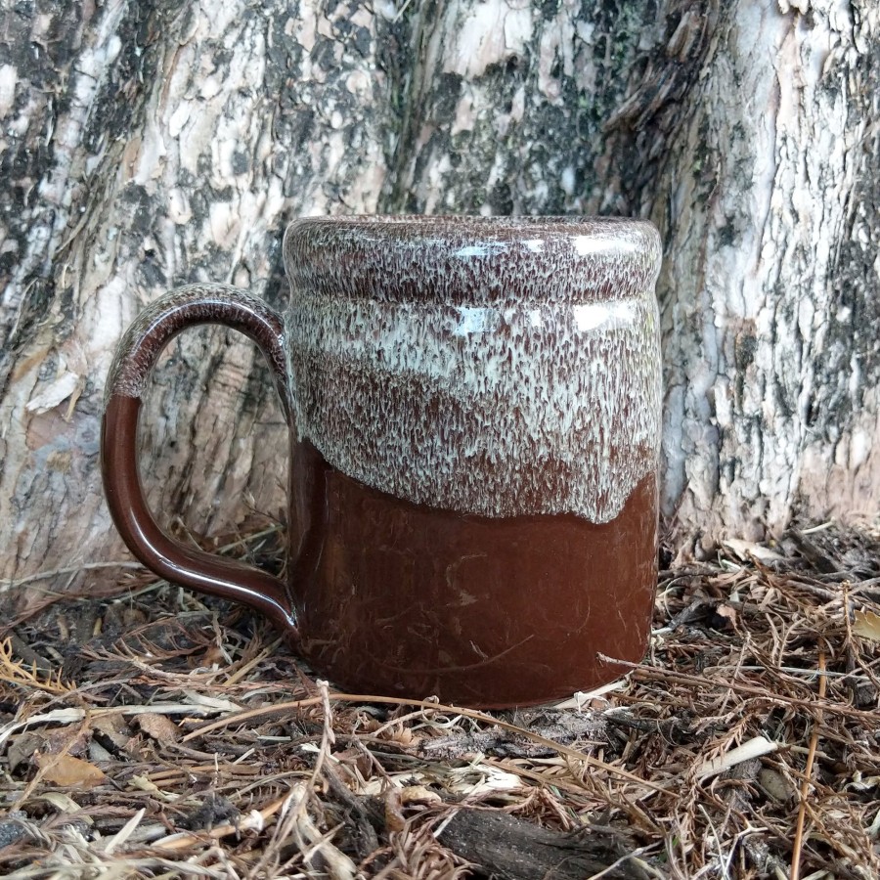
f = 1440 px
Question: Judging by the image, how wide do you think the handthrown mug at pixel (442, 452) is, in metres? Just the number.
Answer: 0.127

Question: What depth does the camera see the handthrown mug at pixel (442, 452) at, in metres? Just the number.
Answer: 0.330

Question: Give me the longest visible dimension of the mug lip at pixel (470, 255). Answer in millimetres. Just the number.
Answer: 84

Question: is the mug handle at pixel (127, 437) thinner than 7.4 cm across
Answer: Yes.

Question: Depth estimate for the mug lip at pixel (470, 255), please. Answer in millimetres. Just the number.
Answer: 318

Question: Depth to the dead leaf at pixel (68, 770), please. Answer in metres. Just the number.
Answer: 0.328

